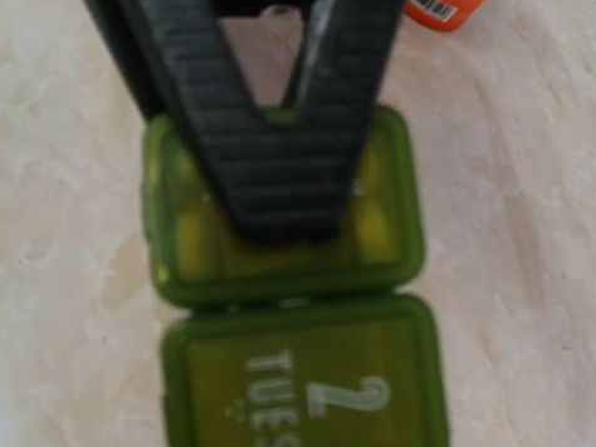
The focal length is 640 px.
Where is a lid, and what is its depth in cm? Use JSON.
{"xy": [307, 406], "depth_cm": 8.8}
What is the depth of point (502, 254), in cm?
28.5
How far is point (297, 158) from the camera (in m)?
0.084
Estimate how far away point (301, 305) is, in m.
0.091
